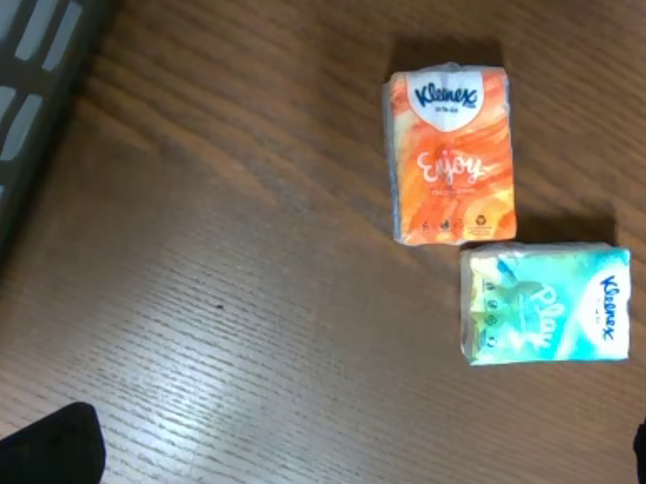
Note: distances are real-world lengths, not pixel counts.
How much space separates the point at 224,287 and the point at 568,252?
0.159 metres

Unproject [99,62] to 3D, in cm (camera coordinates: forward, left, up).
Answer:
(25.2, 10.0, 8.1)

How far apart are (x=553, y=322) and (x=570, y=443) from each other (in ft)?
0.272

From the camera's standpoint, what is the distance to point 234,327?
263 millimetres

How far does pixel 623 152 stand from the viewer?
0.841ft

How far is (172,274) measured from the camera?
261 mm

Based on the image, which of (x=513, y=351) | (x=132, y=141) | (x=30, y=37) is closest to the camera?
(x=30, y=37)

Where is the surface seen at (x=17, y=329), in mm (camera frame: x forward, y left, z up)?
(263, 142, -41)

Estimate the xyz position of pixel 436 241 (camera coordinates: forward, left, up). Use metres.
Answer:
(0.231, -0.049, 0.000)

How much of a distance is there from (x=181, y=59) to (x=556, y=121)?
0.179 metres

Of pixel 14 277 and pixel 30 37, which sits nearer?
pixel 30 37

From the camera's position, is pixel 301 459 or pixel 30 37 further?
pixel 301 459

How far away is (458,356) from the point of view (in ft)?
0.871

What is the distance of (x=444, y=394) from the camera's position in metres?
0.267

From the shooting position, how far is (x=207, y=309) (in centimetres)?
26.3

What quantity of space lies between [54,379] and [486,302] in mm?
205

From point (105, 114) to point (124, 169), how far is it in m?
0.026

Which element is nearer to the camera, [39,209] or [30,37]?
[30,37]

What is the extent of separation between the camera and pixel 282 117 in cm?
25.4

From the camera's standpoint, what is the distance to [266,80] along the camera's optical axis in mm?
253

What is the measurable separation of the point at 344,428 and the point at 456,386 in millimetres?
59

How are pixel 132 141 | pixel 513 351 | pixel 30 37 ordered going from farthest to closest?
pixel 132 141 > pixel 513 351 > pixel 30 37

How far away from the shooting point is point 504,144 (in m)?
0.230
